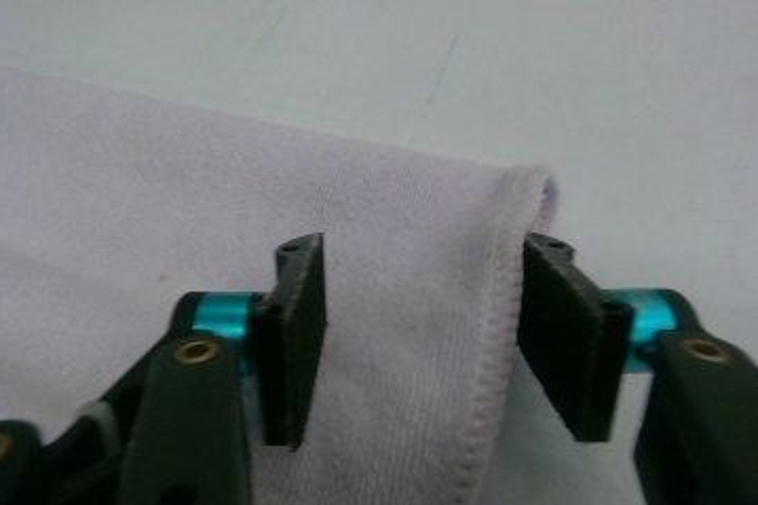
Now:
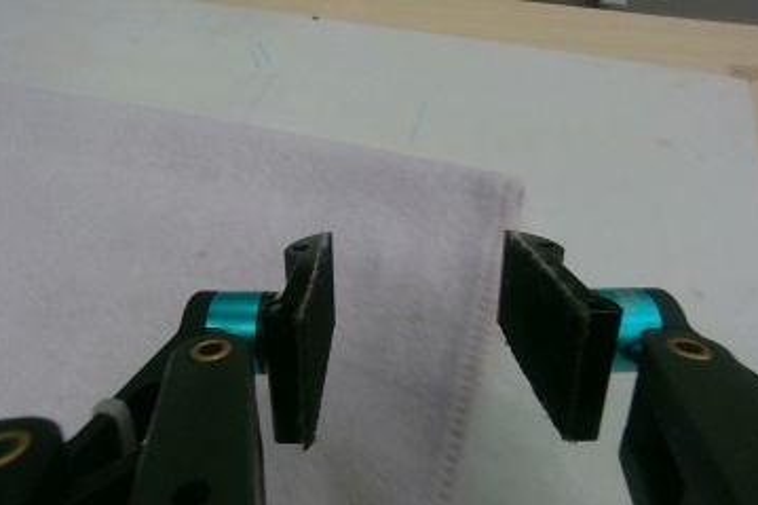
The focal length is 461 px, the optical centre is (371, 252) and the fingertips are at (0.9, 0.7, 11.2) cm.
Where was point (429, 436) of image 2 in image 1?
[441, 437]
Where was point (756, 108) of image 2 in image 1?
out of view
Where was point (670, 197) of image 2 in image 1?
[752, 149]
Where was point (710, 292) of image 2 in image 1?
out of view
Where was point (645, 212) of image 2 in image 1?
[718, 169]
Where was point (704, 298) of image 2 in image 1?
out of view
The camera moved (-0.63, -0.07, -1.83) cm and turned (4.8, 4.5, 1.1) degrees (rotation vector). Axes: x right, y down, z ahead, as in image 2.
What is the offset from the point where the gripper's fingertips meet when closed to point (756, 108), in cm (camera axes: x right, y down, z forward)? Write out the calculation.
Same point in image 1: out of view, so can't triangulate
Depth by eye ≈ 19.6 cm
Right of the camera ≈ 16.6 cm
Down from the camera ≈ -6.2 cm
Offset = (right, down, depth) - fingertips = (16.6, -6.2, 19.6) - (0.9, 0.7, 11.2) = (15.7, -6.9, 8.4) cm
Between the fingers? no
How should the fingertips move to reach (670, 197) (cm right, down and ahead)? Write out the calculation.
Same point in image 1: (752, 149)
Lens distortion: small
Without the rotation = (752, 149) rotated by (-4.8, -4.5, -1.1) degrees = (688, 187)
Disparity in x = 688 - 670 = 18 px
Pixels from centre = 688 - 371 = 317 px
Depth = (focal length · move right - pixels from centre · move ahead) / disparity = (461 · (-0.63) - 317 · (-1.83)) / 18 = (-290.43 - (-580.11)) / 18 = 289.68 / 18 = 16.1 cm
Right of the camera ≈ 10.6 cm
Down from the camera ≈ -2.0 cm
Offset = (right, down, depth) - fingertips = (10.6, -2.0, 16.1) - (0.9, 0.7, 11.2) = (9.7, -2.7, 4.9) cm
Between the fingers? no
